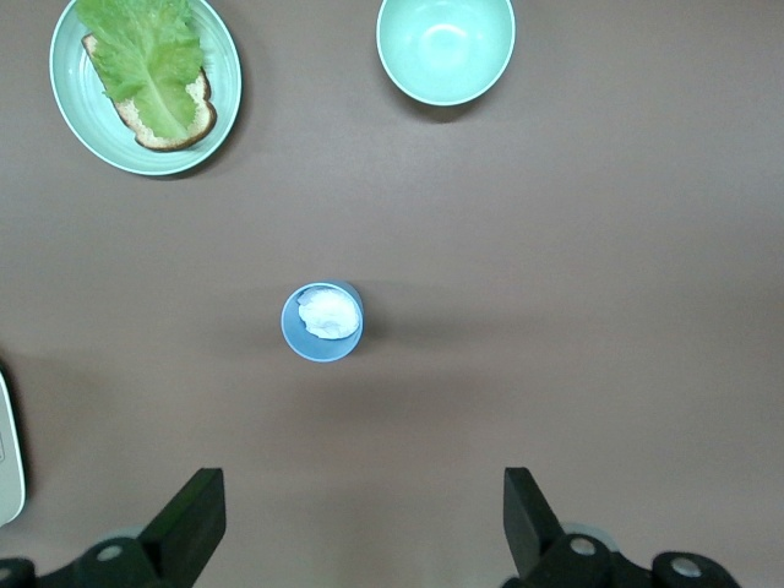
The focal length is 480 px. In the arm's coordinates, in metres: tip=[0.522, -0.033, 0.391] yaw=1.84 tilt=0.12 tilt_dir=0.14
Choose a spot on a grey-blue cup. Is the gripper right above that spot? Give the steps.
Grey-blue cup: at (322, 322)
Spot straight below the gripper: (391, 284)
Gap right in the image ≈ -0.074 m
Gap up in the image ≈ -0.031 m
Image right, in the arm's axes = (cos(yaw), sin(yaw)) = (cos(1.84), sin(1.84)) = (-0.266, 0.964)
Image up, in the arm's axes = (-sin(yaw), cos(yaw)) = (-0.964, -0.266)
Move = gap right · image right + gap up · image up = -0.074 · (-0.266, 0.964) + (-0.031) · (-0.964, -0.266) = (0.050, -0.063) m
Goal = tip + move = (0.522, -0.033) + (0.050, -0.063) = (0.572, -0.096) m
Length of the move = √(0.050² + (-0.063)²) = 0.080 m
Lined up (within 0.02 m)? 0.080 ≥ 0.02, so no
